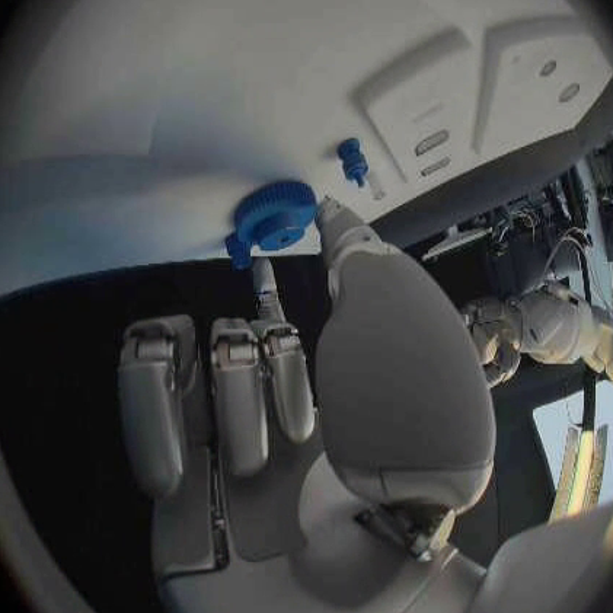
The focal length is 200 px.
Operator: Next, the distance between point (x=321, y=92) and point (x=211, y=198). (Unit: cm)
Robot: 7.3 centimeters
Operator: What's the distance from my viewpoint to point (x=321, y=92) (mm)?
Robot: 57 millimeters
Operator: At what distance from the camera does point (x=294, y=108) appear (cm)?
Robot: 6.2 centimeters
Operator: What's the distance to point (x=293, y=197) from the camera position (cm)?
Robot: 10.9 centimeters
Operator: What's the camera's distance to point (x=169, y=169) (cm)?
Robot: 6.5 centimeters
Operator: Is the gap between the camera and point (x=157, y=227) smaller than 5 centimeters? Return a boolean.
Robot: false
